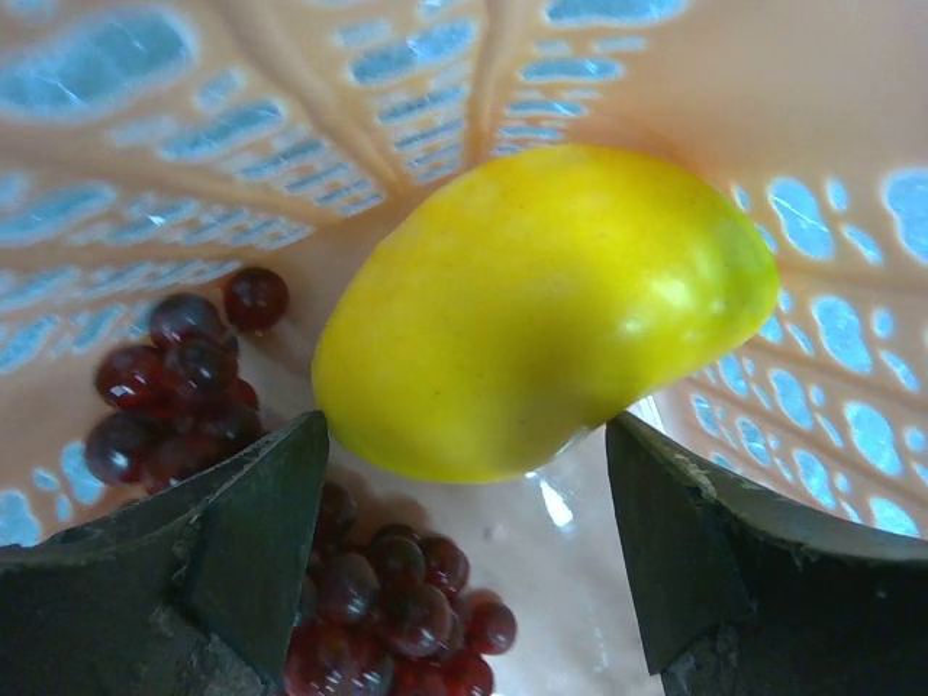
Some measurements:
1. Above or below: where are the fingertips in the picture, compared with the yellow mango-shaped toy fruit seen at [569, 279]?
below
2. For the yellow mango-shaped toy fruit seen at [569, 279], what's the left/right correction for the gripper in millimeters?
20 mm to the right
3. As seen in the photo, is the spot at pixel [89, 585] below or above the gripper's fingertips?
below
